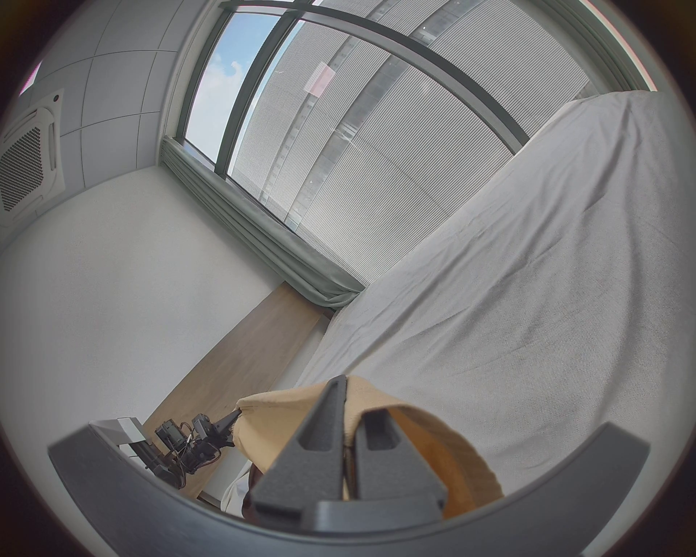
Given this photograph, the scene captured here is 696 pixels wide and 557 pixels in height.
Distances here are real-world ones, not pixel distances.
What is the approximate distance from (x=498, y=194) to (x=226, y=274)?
1597 millimetres

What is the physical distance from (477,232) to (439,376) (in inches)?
18.14

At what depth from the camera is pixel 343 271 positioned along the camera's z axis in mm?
1340

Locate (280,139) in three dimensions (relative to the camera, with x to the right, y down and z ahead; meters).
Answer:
(-0.471, -0.970, 1.081)

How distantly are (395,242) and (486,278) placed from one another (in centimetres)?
85.7

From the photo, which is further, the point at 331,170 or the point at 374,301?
the point at 331,170

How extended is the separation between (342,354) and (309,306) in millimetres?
703

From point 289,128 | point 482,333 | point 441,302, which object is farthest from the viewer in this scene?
point 289,128

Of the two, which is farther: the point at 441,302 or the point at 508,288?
the point at 441,302

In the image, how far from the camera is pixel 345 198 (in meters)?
1.16

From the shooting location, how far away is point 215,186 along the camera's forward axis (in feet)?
3.93

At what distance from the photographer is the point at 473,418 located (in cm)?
18.1

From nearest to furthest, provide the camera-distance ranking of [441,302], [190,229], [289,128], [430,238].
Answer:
[441,302] → [430,238] → [289,128] → [190,229]

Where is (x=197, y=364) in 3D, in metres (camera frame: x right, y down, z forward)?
(-0.787, 0.448, 0.763)

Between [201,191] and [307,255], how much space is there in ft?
3.65

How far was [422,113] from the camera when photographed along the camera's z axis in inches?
29.85

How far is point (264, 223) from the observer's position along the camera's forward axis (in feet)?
4.08

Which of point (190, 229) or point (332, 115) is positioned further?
point (190, 229)

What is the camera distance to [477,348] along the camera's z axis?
26.1cm

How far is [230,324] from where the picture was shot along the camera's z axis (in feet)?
3.38

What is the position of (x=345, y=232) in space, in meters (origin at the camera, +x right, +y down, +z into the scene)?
(-0.016, -0.318, 1.276)

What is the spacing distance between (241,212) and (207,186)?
45.9 cm

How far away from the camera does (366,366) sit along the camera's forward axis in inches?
20.41
